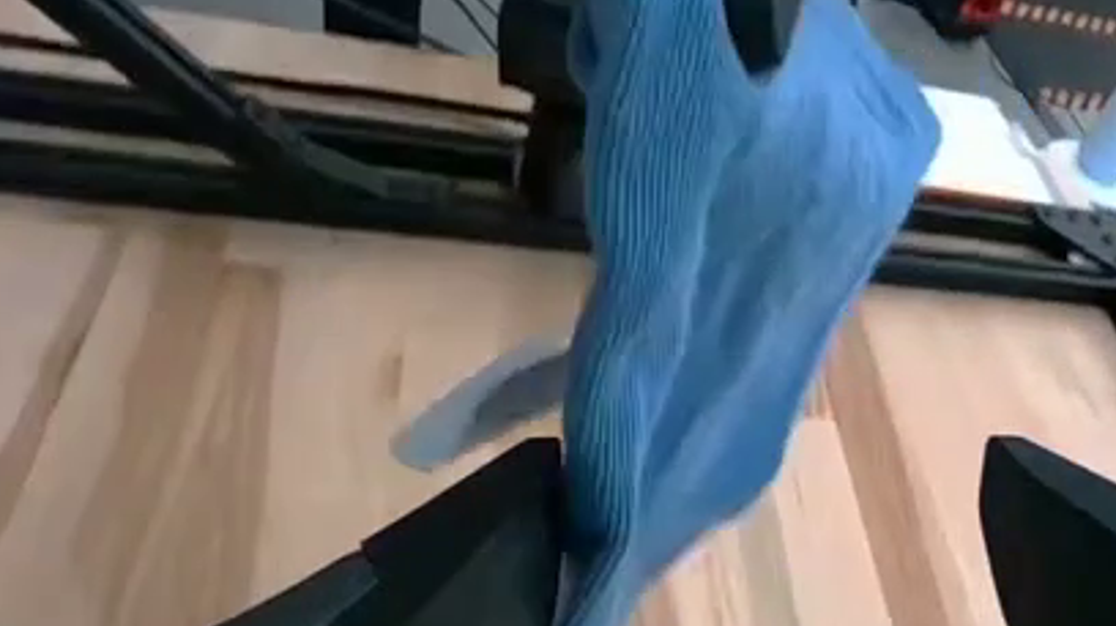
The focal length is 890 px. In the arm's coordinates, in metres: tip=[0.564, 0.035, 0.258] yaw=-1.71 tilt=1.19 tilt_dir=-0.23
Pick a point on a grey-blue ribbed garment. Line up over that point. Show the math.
Grey-blue ribbed garment: pixel (701, 241)
Going straight down, the gripper lands: below the picture
Offset right in the picture ≈ -0.016 m
Offset up in the picture ≈ 0.006 m
Picture right, in the arm's axes = (cos(yaw), sin(yaw)) = (cos(-1.71), sin(-1.71)) = (-0.139, -0.990)
Picture up, in the arm's axes = (-sin(yaw), cos(yaw)) = (0.990, -0.139)
Move = offset right * picture right + offset up * picture up = -0.016 * (-0.139, -0.990) + 0.006 * (0.990, -0.139) = (0.008, 0.015) m
Target = tip + move = (0.564, 0.035) + (0.008, 0.015) = (0.572, 0.050) m
Distance to move = sqrt(0.008^2 + 0.015^2) = 0.017 m
Lined up before moving (within 0.02 m)? 0.017 < 0.02, so yes
